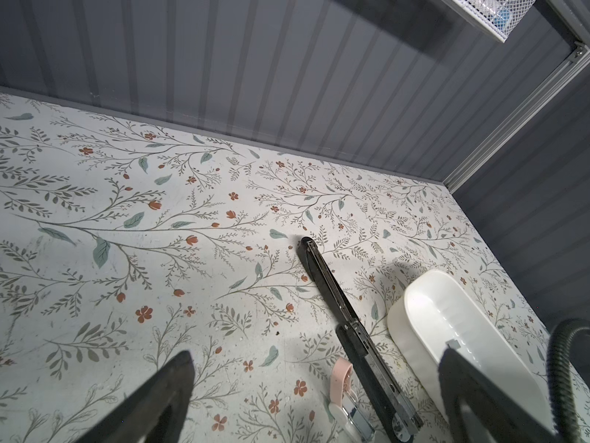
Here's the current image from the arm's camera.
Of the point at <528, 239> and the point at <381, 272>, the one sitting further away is the point at <528, 239>.
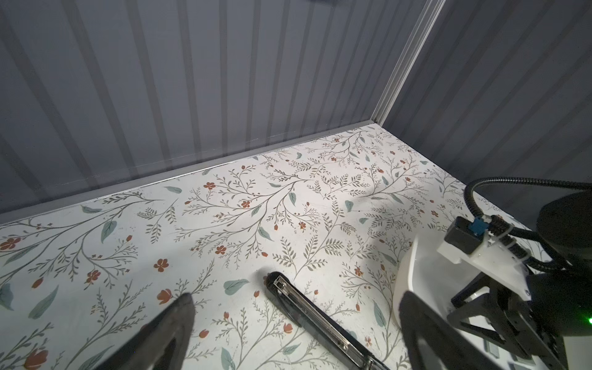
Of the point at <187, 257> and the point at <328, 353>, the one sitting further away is the point at <187, 257>.
